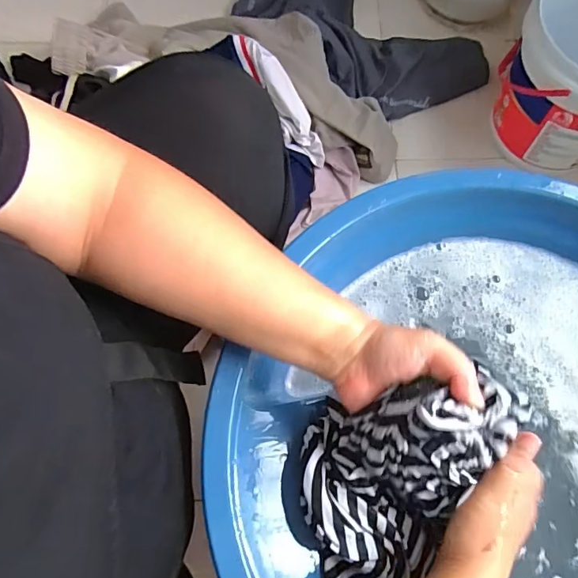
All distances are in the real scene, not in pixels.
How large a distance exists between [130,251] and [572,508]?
1.400 feet

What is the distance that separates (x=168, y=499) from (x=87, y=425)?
5.36 inches

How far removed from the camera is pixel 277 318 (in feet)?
1.06

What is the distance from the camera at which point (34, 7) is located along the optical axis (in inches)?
51.02

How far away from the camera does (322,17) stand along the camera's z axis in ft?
3.20

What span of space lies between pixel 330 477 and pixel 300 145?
2.110 ft

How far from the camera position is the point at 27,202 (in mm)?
274

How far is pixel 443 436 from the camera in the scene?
0.29 m

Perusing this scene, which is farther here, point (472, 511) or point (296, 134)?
point (296, 134)

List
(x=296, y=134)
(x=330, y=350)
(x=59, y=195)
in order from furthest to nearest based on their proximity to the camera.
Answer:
1. (x=296, y=134)
2. (x=330, y=350)
3. (x=59, y=195)

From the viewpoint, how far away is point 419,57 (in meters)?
1.00

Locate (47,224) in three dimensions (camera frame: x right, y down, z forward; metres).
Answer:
(-0.137, -0.036, 0.285)

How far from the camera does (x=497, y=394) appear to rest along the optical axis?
0.29 metres

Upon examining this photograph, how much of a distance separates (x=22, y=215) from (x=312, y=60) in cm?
75.4

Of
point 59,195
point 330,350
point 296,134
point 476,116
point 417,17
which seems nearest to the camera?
point 59,195

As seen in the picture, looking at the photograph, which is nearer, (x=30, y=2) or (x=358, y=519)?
(x=358, y=519)

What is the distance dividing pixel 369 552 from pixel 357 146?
2.261 feet

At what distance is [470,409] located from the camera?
11.29 inches

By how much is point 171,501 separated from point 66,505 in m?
0.15

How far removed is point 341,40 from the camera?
98.3 cm

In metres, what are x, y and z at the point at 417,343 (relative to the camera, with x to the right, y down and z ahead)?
(0.087, 0.036, 0.306)

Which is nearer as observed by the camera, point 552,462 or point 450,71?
point 552,462

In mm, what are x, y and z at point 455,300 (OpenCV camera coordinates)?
(174, 12, 474)
